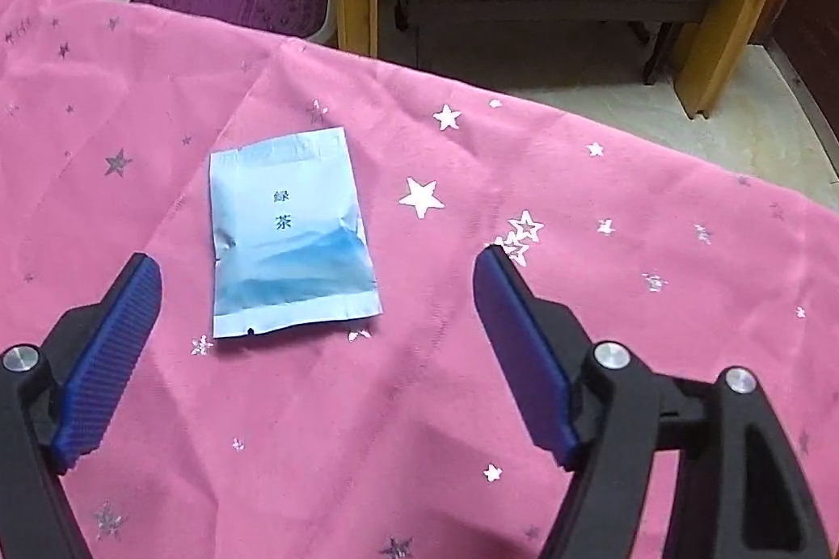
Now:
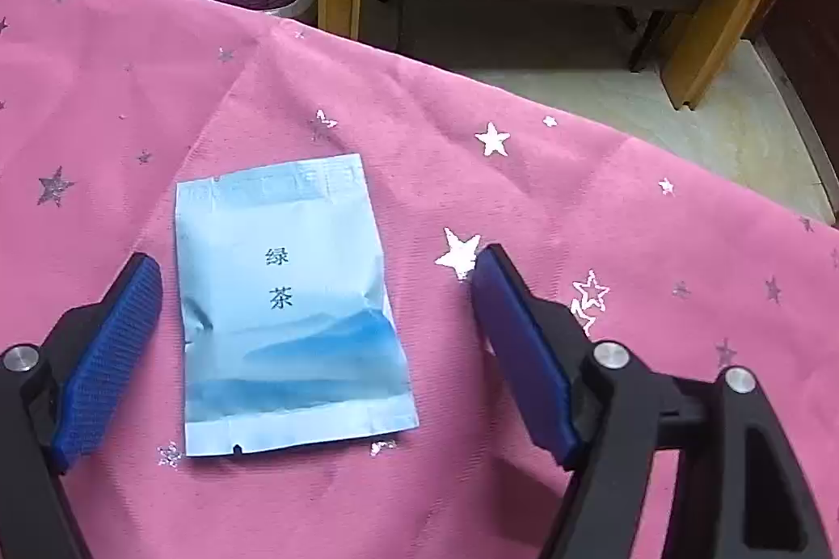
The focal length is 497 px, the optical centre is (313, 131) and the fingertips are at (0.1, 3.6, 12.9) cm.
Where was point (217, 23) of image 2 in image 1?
[239, 42]
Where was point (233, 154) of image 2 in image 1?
[251, 133]
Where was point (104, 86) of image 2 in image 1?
[153, 93]
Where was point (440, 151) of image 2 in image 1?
[405, 127]
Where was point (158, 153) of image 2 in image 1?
[197, 136]
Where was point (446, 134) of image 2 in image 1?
[411, 115]
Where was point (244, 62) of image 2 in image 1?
[260, 70]
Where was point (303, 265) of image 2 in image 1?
[298, 200]
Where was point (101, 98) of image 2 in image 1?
[151, 101]
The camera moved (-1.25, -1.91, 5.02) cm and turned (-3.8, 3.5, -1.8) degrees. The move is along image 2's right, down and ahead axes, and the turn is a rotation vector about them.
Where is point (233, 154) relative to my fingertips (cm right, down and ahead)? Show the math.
Match in image 1: (251, 133)
Lens distortion: small
Corrected for the turn = (251, 133) rotated by (3.8, -3.5, 1.8) degrees = (220, 97)
Parallax in y = 97 − 154 = -57 px
Pixels from centre = 97 − 131 = -34 px
Depth = (focal length × move down − pixels from centre × move ahead) / parallax = (497 × (-1.91) − (-34) × 5.02) / (-57) = (-949.27 − (-170.68)) / (-57) = -778.59 / (-57) = 13.7 cm
Right of the camera = (x − centre x) × depth / focal length = (233 − 313) × 13.7 / 497 = -2.2 cm
Down from the camera = (y − centre y) × depth / focal length = (154 − 131) × 13.7 / 497 = 0.6 cm
Offset = (right, down, depth) − fingertips = (-2.2, 0.6, 13.7) − (0.1, 3.6, 12.9) = (-2.3, -3.0, 0.8) cm
Between the fingers? no
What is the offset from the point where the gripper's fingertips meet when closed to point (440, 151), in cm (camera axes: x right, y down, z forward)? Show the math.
Match in image 1: (405, 127)
Lens distortion: small
Corrected for the turn = (405, 127) rotated by (3.8, -3.5, 1.8) degrees = (375, 97)
Parallax in x = 375 − 440 = -65 px
Pixels from centre = 375 − 313 = 62 px
Depth = (focal length × move right − pixels from centre × move ahead) / parallax = (497 × (-1.25) − 62 × 5.02) / (-65) = (-621.25 − 311.24) / (-65) = -932.49 / (-65) = 14.3 cm
Right of the camera = (x − centre x) × depth / focal length = (440 − 313) × 14.3 / 497 = 3.7 cm
Down from the camera = (y − centre y) × depth / focal length = (151 − 131) × 14.3 / 497 = 0.6 cm
Offset = (right, down, depth) − fingertips = (3.7, 0.6, 14.3) − (0.1, 3.6, 12.9) = (3.6, -3.0, 1.4) cm
Between the fingers? no
